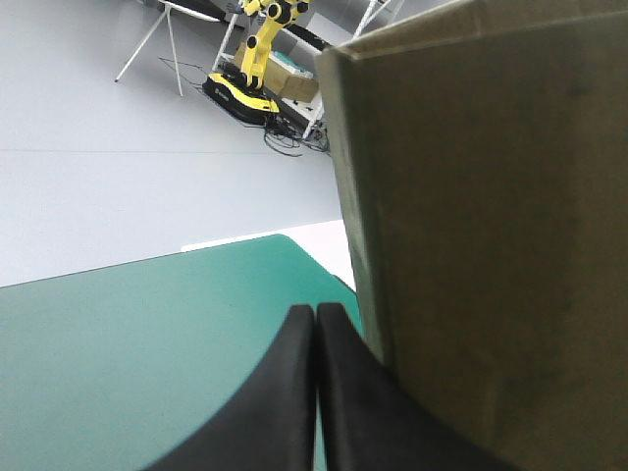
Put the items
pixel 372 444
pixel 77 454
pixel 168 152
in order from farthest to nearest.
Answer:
pixel 168 152 → pixel 77 454 → pixel 372 444

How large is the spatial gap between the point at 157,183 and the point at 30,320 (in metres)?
2.536

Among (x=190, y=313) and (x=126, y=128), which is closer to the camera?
(x=190, y=313)

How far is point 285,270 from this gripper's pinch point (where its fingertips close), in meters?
0.859

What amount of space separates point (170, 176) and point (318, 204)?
4.183ft

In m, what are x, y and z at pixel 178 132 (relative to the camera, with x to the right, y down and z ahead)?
(-1.042, -0.622, 3.843)

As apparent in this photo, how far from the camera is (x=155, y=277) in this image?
0.782m

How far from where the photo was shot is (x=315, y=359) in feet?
0.325

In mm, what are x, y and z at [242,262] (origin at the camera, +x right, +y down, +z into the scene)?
(-129, 98, 931)

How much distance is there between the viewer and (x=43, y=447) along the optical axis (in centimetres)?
47.9

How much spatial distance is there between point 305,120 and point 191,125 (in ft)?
5.441

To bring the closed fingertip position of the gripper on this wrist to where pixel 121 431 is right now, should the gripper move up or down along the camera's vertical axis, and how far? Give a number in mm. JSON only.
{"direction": "down", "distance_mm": 207}

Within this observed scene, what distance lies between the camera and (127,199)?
2738 millimetres

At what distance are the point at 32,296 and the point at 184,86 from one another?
4.487m

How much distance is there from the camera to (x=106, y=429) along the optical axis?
526 mm

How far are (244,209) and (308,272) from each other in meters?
2.339

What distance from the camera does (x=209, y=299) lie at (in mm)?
791

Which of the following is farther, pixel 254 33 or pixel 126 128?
pixel 254 33

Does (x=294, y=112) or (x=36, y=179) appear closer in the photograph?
(x=36, y=179)

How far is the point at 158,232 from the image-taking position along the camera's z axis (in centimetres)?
262.1

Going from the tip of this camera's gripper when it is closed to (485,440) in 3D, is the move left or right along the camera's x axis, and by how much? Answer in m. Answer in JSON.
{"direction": "right", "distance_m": 0.032}

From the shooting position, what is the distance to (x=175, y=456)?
62mm

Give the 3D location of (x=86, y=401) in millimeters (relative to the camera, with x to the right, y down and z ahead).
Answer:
(-248, 211, 544)

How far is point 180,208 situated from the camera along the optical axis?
9.589 feet

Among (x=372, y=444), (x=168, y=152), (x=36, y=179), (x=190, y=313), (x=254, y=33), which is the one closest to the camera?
(x=372, y=444)

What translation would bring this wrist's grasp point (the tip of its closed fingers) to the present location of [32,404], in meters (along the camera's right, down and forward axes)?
(-0.292, 0.171, 0.394)

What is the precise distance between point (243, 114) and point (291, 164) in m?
0.825
